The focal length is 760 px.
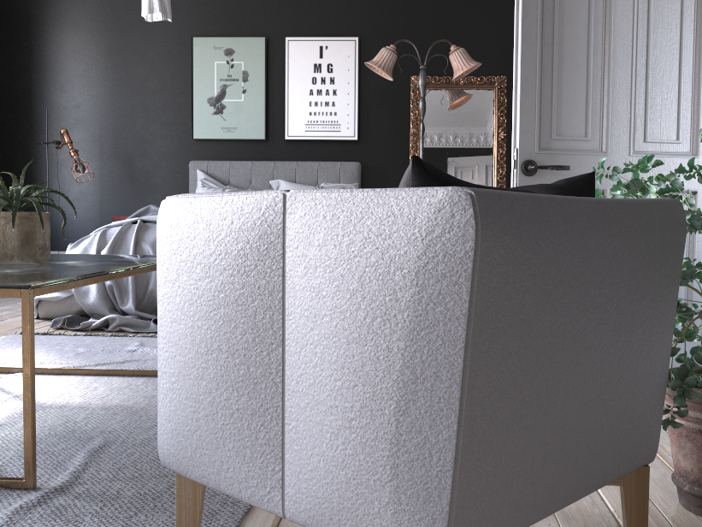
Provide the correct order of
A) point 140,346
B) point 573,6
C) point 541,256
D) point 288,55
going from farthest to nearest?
1. point 288,55
2. point 140,346
3. point 573,6
4. point 541,256

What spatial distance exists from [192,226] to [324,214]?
34 centimetres

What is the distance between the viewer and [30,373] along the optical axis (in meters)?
2.08

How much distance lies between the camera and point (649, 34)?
3.62 m

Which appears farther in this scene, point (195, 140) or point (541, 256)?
point (195, 140)

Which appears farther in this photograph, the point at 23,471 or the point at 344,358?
the point at 23,471

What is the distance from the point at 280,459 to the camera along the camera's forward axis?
50.3 inches

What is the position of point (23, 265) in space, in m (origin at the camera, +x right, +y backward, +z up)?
(-1.18, -2.77, -0.01)

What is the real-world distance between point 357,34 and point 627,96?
4.68 m

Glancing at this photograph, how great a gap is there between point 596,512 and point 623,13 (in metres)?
2.54

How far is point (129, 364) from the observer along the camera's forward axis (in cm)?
382

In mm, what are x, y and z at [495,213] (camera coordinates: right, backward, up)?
(197, -1025, 68)

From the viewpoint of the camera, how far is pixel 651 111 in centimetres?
366

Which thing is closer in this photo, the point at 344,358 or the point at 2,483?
the point at 344,358

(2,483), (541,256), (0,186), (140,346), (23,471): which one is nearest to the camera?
(541,256)

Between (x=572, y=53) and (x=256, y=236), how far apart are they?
275 centimetres

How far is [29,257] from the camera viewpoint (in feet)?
9.17

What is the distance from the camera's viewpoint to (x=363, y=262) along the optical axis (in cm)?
111

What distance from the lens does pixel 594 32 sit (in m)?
3.58

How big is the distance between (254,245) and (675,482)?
138 cm

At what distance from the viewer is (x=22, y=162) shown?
27.0 ft

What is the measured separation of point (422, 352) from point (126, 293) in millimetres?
4406

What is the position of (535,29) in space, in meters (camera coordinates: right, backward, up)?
(0.86, -3.50, 1.09)
